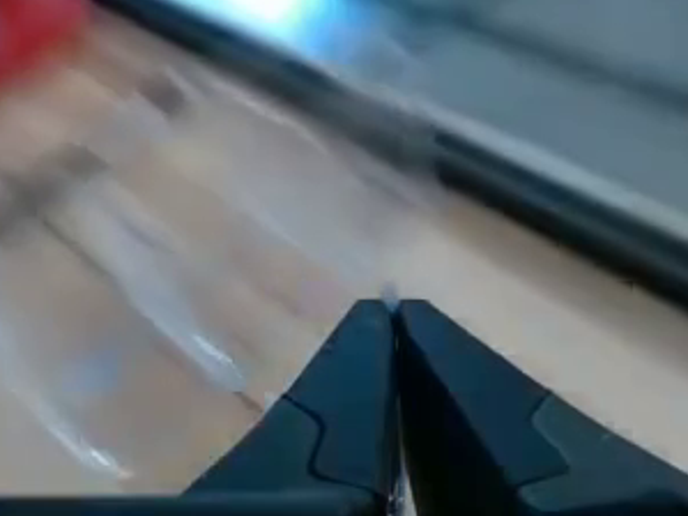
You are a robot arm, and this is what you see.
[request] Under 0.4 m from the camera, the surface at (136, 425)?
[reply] Yep.
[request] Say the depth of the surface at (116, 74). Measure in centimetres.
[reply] 47.3 cm.
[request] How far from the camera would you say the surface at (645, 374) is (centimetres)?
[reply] 26.4 cm.
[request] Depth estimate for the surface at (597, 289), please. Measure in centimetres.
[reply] 29.1 cm.
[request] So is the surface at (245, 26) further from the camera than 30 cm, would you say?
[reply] Yep.
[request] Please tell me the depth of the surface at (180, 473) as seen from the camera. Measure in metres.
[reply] 0.273 m.
